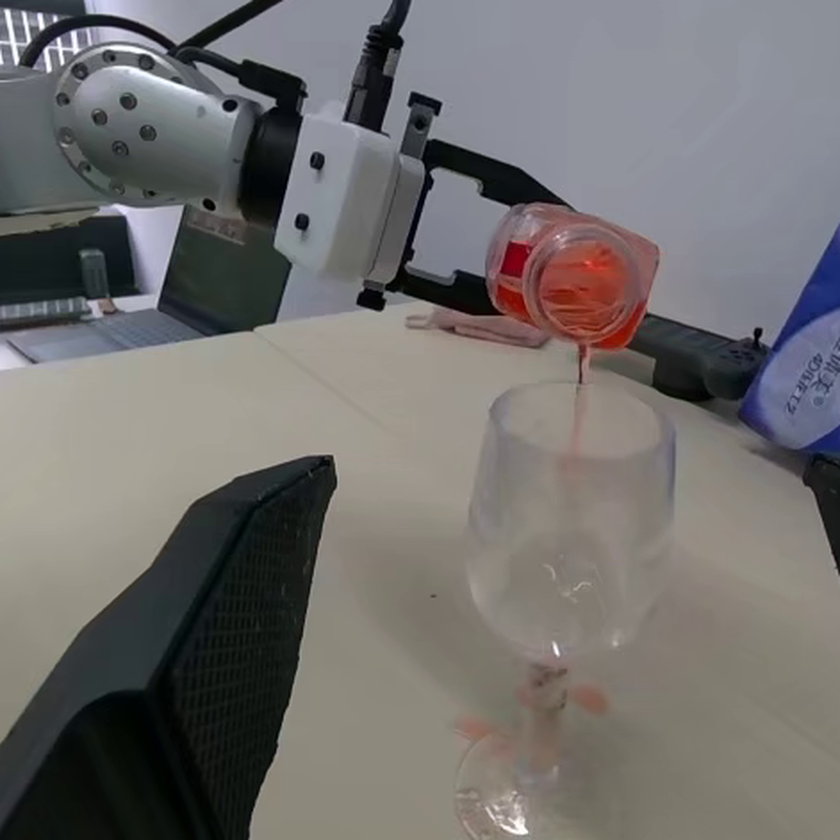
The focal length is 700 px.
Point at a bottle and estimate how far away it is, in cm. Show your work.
Pixel: (571, 273)
Edge pixels: (491, 245), (646, 303)
Apparent size = sqrt((646 - 491)^2 + (303 - 245)^2) = 165 px
Actual size ≈ 6.4 cm
Depth = focal length * actual size / apparent size = 700 * 6.4 / 165 = 27.2 cm
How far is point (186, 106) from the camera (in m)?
0.271
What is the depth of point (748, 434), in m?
0.654
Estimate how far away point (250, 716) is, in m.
0.072
